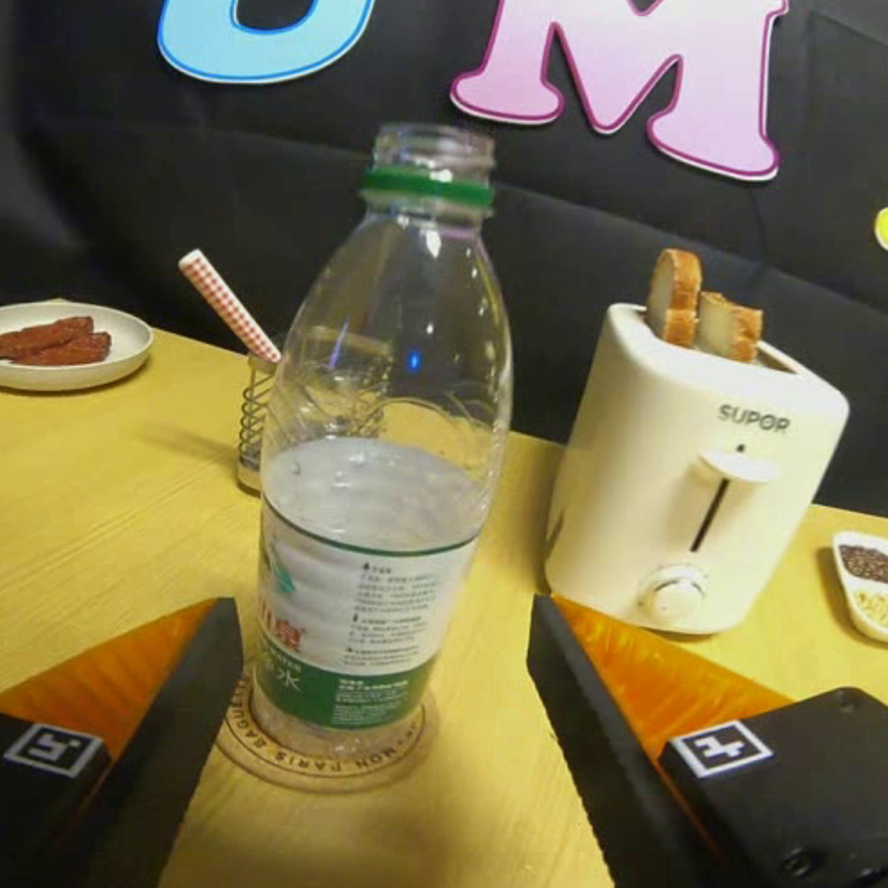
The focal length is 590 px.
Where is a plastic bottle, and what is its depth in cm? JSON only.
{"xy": [389, 398], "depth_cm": 12.3}
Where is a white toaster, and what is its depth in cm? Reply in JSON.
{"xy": [710, 431], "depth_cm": 23.4}
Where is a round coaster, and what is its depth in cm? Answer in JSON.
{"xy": [278, 764], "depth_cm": 15.4}
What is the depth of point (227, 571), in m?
0.278
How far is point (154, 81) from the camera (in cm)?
62.4
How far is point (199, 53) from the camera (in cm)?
59.4
